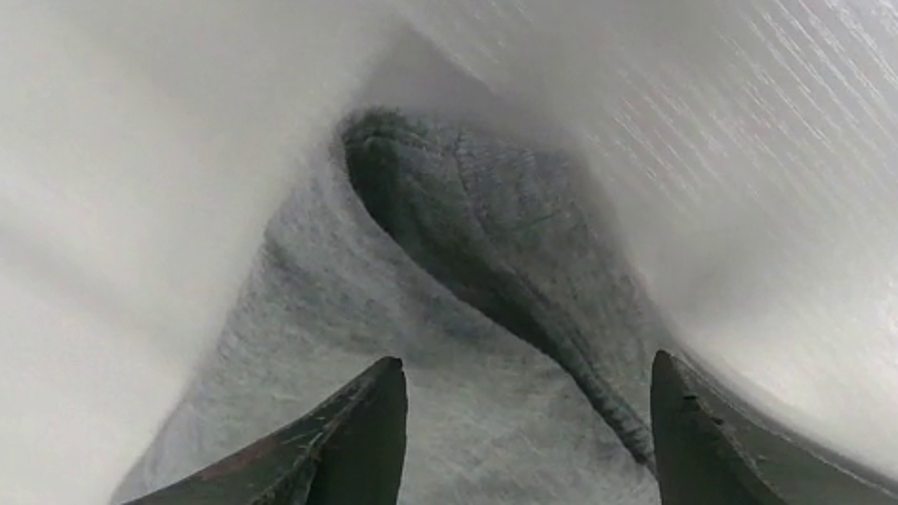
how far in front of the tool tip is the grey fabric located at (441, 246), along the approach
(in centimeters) 1.7 centimeters.
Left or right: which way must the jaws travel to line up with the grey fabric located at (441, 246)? Left.
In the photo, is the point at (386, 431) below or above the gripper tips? Below.
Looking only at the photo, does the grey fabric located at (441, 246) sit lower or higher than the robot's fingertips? Higher.
